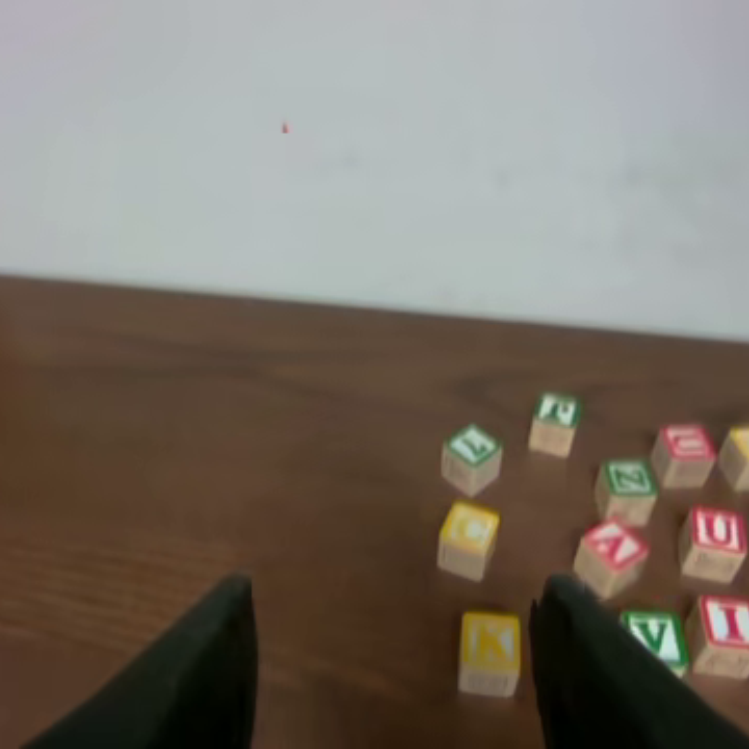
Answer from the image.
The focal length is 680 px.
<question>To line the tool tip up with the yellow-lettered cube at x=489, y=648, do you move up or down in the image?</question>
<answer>That's a move down.</answer>
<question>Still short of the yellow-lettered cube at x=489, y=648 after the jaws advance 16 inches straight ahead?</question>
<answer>no</answer>
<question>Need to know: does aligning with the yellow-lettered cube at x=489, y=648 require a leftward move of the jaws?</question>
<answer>no</answer>
